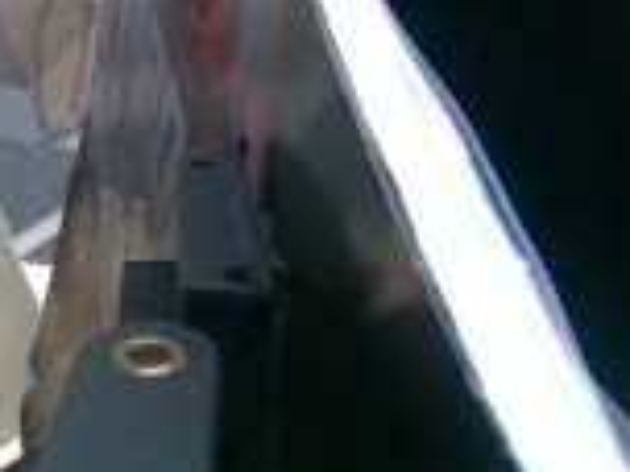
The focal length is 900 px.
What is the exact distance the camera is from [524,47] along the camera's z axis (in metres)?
1.63

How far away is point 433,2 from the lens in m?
1.69

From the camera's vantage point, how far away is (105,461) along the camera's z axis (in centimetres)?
6.1

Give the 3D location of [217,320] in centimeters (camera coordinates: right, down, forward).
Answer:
(-0.9, 0.8, 8.3)

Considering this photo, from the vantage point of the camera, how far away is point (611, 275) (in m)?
1.47

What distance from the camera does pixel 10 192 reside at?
1.72 m

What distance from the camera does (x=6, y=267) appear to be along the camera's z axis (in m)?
0.39

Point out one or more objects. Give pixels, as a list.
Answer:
- magazine (292, 80)

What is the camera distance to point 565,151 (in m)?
1.55

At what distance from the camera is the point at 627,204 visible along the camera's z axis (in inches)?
57.62

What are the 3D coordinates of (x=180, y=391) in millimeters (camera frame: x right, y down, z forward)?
(-10, 12, 68)
